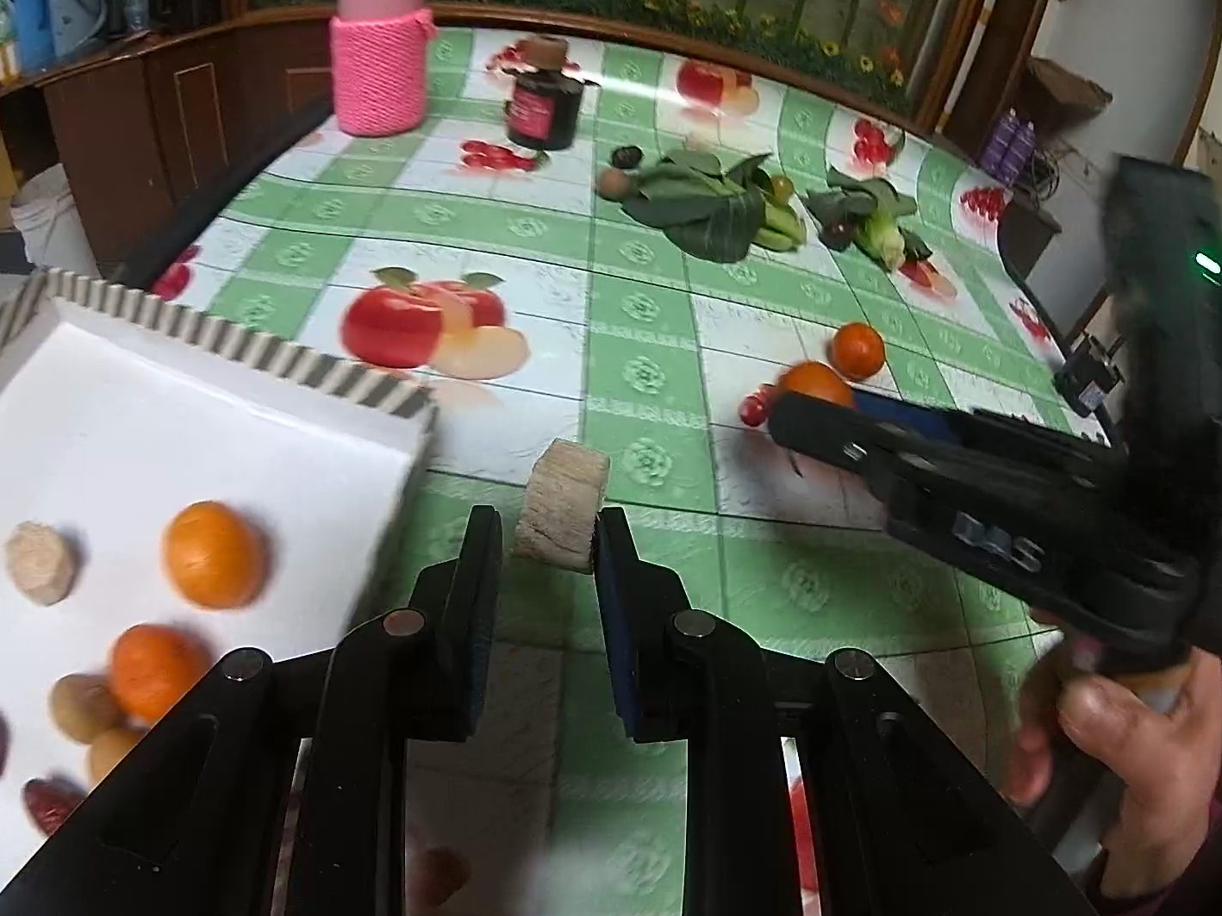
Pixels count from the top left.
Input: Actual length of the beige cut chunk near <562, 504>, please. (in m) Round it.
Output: Along its longest axis, the beige cut chunk near <562, 504> measures 0.03 metres.
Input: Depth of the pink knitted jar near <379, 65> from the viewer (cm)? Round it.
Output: The estimated depth of the pink knitted jar near <379, 65> from the camera is 33 centimetres.
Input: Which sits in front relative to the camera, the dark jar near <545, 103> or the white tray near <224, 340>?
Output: The dark jar near <545, 103> and the white tray near <224, 340> differ in depth, and the closer of them is the white tray.
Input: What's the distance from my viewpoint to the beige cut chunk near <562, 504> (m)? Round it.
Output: Looking through the camera, the beige cut chunk near <562, 504> is about 0.11 metres away.
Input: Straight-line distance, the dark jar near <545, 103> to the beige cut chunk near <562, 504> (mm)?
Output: The 3D distance between the dark jar near <545, 103> and the beige cut chunk near <562, 504> comes to 352 millimetres.
